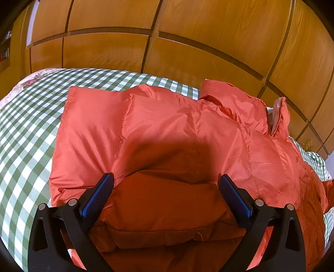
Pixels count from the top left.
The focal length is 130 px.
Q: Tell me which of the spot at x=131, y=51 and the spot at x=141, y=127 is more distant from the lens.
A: spot at x=131, y=51
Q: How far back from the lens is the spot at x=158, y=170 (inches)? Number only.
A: 4.6
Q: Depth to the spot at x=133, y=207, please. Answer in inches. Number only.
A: 3.4
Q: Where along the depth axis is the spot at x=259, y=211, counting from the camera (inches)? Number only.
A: 2.0
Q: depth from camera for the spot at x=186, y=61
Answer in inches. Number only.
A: 13.3
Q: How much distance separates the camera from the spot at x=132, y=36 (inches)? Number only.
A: 11.7
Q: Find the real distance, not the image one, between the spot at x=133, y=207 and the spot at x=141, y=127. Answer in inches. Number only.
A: 3.0
